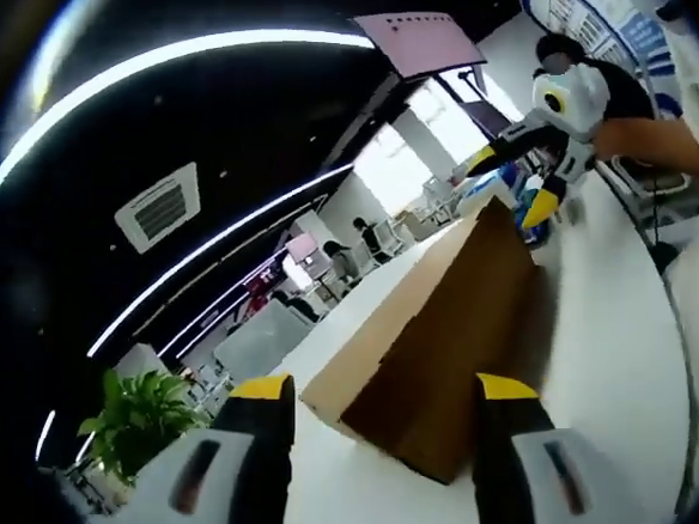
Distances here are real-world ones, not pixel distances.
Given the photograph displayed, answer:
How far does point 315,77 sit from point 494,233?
3.09 metres

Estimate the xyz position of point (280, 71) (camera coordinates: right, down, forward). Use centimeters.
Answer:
(-75.4, -190.8, 192.5)

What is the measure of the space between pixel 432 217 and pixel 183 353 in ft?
18.15

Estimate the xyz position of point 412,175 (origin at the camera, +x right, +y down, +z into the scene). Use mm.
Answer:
(1255, -1789, 4828)

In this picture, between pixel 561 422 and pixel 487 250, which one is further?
pixel 487 250

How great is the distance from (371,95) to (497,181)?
4.28 m

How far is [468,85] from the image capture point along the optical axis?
132.7 centimetres

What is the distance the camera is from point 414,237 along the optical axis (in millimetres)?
4318

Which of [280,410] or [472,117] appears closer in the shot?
[280,410]

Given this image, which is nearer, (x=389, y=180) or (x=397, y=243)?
(x=397, y=243)

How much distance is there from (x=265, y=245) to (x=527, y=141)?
5721mm

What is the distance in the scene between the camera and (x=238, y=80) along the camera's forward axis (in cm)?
166.8

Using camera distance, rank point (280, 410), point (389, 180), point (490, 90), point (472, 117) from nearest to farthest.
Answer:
1. point (280, 410)
2. point (472, 117)
3. point (490, 90)
4. point (389, 180)

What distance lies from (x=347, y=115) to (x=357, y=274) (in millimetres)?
2716

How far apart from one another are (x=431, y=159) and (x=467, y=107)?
4116 millimetres

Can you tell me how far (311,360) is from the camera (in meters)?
0.70

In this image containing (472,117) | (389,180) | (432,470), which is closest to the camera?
(432,470)

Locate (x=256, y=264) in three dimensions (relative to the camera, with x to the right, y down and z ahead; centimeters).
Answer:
(-207.7, 5.7, 535.6)

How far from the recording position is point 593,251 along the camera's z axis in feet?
0.60

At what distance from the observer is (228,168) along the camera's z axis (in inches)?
106.78

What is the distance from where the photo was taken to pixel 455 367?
0.505ft

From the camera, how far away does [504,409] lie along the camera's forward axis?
63 mm

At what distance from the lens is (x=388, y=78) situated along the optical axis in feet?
11.03
